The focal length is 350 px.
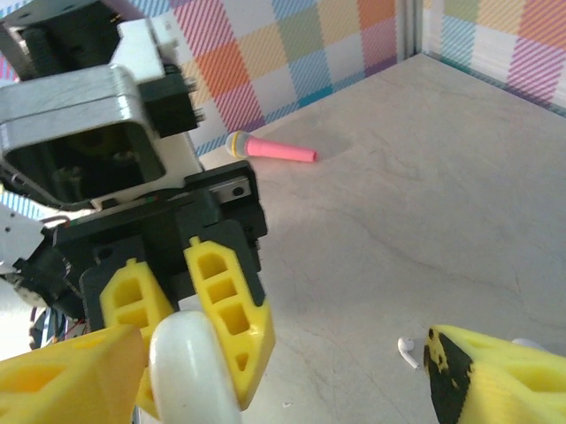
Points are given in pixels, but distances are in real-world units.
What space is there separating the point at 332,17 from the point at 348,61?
0.106 metres

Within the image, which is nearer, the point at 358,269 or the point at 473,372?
the point at 473,372

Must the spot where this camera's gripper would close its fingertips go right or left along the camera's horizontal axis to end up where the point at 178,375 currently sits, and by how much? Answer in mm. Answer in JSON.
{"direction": "left", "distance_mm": 32}

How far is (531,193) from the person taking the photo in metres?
0.447

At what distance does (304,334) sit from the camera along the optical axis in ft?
1.333

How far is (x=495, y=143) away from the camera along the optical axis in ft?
1.715

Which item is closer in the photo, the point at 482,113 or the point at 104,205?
the point at 104,205

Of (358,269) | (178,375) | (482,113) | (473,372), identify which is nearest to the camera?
(473,372)

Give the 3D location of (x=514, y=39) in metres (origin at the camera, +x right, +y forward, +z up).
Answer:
(0.386, 0.564, 0.285)

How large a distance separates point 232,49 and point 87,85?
634 millimetres

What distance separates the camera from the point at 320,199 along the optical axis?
0.545 meters

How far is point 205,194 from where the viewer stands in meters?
0.159

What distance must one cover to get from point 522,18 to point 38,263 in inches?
30.37

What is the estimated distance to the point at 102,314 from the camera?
0.130m

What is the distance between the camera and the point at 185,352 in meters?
0.107

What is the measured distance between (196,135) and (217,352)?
0.697m

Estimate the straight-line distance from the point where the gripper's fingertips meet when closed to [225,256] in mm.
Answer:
57

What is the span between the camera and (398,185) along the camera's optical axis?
52.0 centimetres

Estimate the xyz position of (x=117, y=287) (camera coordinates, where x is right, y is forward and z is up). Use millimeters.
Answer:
(-63, 134, -29)

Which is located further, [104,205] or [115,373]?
[104,205]

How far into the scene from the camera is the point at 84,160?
0.111m

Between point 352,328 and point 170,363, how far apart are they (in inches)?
12.75

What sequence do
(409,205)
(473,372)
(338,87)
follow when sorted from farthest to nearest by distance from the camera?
1. (338,87)
2. (409,205)
3. (473,372)

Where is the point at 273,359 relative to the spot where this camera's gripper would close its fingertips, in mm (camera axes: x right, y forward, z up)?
(-7, 304, -132)

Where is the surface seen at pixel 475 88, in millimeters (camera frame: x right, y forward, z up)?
(356, 623, 226)

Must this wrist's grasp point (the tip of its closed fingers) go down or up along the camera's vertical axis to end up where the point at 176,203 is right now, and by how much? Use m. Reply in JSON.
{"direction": "up", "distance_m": 0.039}
